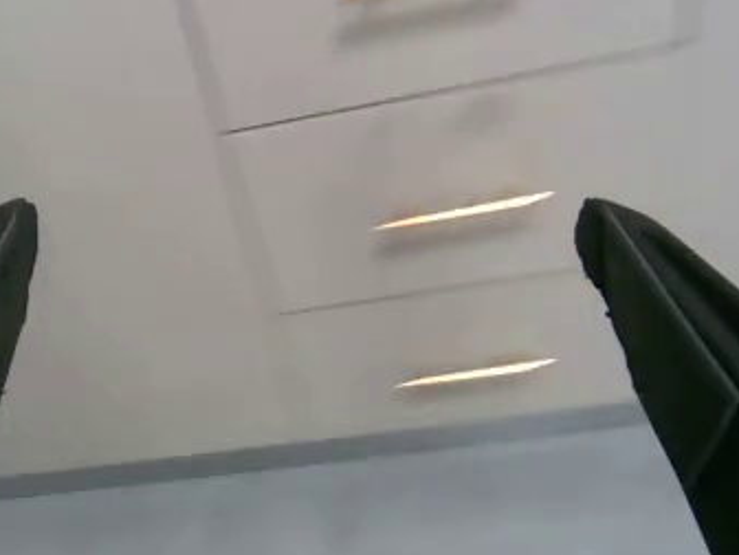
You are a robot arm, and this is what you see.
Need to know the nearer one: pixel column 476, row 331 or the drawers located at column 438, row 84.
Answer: drawers located at column 438, row 84
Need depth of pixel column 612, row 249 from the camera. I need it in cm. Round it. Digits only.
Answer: 13
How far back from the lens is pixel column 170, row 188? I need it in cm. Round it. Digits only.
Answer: 66
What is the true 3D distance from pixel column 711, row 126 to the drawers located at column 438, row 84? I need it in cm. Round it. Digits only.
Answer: 26
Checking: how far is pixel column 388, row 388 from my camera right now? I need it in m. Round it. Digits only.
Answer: 0.87
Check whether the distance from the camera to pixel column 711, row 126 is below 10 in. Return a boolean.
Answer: False
